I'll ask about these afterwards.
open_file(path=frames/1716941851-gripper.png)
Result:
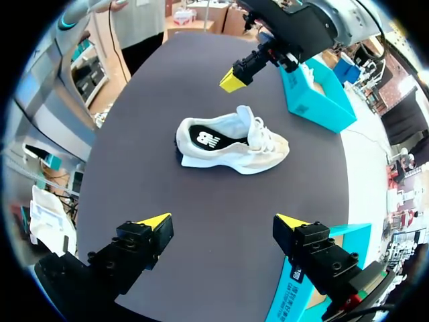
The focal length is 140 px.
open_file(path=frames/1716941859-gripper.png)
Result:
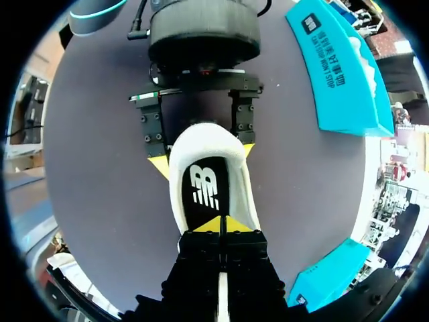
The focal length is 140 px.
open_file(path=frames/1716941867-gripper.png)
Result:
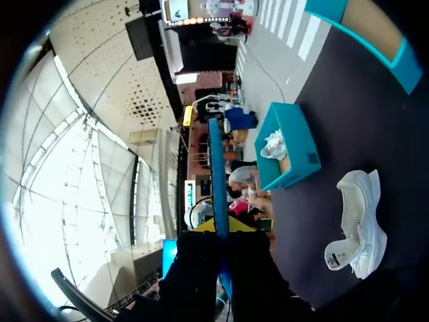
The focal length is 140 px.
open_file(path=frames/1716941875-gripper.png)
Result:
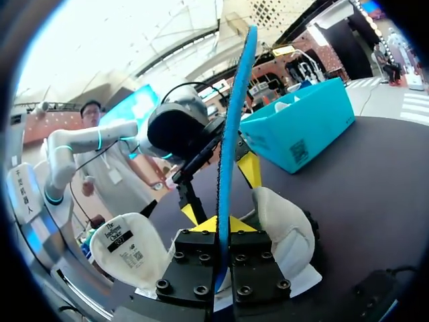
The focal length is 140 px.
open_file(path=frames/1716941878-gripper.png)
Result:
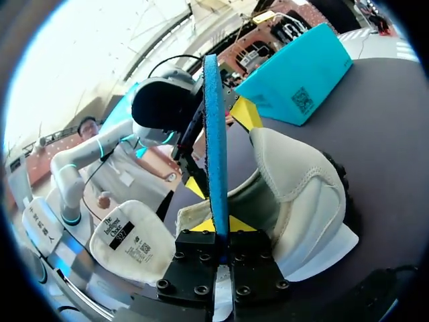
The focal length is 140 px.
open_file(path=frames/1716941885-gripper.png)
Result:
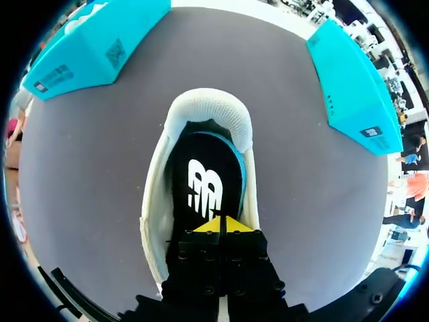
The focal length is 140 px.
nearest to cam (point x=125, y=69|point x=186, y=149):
Point x=186, y=149
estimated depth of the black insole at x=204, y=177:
3.8 in
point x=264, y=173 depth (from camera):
7.4 in
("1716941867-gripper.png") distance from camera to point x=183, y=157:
292.8 in
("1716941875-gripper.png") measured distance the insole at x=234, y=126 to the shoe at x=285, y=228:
3.3 in
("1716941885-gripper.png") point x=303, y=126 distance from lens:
8.2 in
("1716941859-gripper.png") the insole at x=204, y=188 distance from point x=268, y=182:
4.4 in
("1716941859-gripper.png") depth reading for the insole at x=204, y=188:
6.4 in
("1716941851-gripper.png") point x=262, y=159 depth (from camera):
12.7 in
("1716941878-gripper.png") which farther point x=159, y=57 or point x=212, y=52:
Point x=212, y=52
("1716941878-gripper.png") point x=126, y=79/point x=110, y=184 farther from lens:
Point x=126, y=79
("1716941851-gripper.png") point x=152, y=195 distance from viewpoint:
12.2 in
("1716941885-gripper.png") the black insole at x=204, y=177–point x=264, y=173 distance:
4.5 in
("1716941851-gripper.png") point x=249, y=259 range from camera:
11.8 in
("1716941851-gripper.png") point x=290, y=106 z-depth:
17.9 in
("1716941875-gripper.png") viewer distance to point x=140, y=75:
168.1 in
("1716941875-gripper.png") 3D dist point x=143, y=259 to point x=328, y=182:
12.1 in
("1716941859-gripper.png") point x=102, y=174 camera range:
6.4 in
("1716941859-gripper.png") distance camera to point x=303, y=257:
11.0 in
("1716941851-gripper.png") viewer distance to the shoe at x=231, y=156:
11.3 in
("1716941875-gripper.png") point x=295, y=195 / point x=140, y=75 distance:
261.2 in
